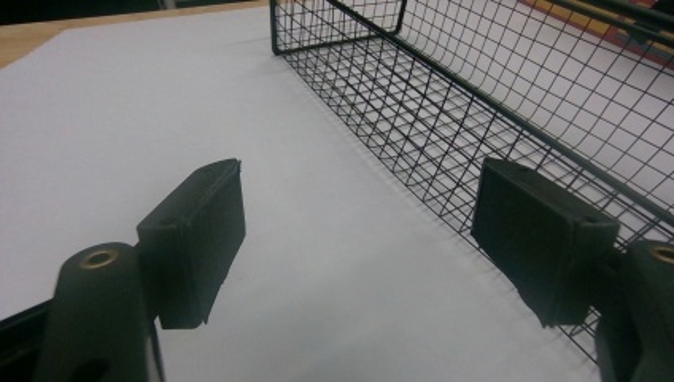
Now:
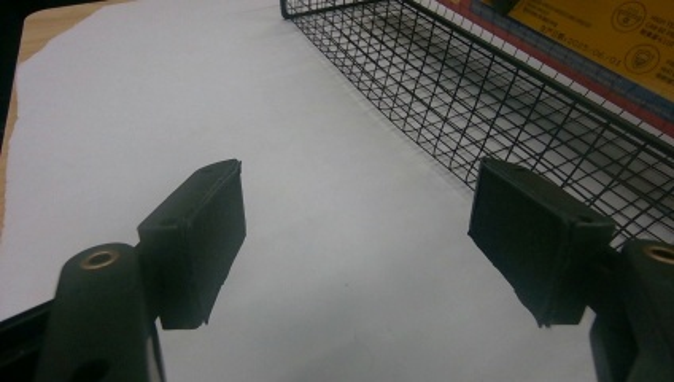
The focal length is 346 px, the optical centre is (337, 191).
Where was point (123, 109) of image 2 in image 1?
[94, 166]
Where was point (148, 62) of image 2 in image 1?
[122, 104]
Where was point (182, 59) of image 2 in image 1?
[162, 101]
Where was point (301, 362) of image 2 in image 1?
out of view
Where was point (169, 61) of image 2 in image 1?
[147, 103]
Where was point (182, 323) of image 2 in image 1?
on the gripper
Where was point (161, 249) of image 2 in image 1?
on the gripper
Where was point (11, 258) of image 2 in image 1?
out of view
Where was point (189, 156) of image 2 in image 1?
hidden
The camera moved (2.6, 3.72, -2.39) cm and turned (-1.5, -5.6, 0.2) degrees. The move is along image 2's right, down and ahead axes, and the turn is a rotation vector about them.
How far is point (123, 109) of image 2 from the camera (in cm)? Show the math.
In image 1: (94, 166)
Lens distortion: small
Without the rotation = (94, 166) rotated by (1.5, 5.6, -0.2) degrees = (141, 159)
Shift in y = 159 - 109 = 50 px
Pixels from centre = 159 - 191 = -32 px
Depth = (focal length · move down - pixels from centre · move ahead) / shift = (346 · 3.72 - (-32) · (-2.39)) / 50 = (1287.12 - 76.48) / 50 = 1210.64 / 50 = 24.2 cm
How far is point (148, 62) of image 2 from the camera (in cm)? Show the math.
In image 1: (122, 104)
Lens distortion: small
Without the rotation = (122, 104) rotated by (1.5, 5.6, -0.2) degrees = (165, 100)
Shift in y = 100 - 62 = 38 px
Pixels from centre = 100 - 191 = -91 px
Depth = (focal length · move down - pixels from centre · move ahead) / shift = (346 · 3.72 - (-91) · (-2.39)) / 38 = (1287.12 - 217.49) / 38 = 1069.63 / 38 = 28.1 cm
